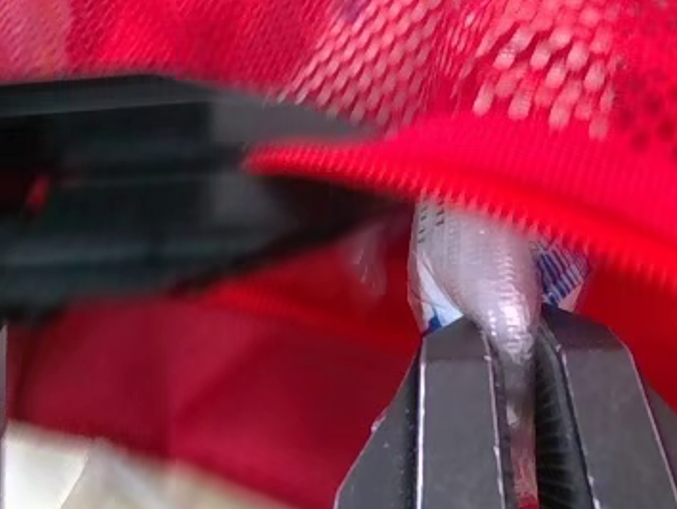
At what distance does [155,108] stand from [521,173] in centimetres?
5.6

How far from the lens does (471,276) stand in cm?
8.3

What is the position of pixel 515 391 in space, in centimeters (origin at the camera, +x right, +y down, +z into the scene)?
(1.9, 1.5, 7.8)

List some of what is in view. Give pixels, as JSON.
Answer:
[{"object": "clear packet", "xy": [480, 268]}]

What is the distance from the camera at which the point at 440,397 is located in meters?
0.069

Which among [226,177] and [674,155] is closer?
[674,155]

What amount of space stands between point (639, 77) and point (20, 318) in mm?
101

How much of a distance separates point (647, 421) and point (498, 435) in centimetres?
1.4

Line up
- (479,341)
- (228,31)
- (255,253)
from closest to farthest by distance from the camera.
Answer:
(479,341) < (255,253) < (228,31)

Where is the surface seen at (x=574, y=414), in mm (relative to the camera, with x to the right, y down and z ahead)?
(22, 15, 67)

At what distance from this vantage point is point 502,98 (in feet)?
0.296

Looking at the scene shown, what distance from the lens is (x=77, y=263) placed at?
112 mm

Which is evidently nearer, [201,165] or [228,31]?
[201,165]

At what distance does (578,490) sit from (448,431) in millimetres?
12

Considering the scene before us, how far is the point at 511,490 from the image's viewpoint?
6.1cm

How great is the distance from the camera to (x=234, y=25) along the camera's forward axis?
0.160 m

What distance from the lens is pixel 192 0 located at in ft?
0.545

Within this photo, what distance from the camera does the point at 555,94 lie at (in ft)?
0.287
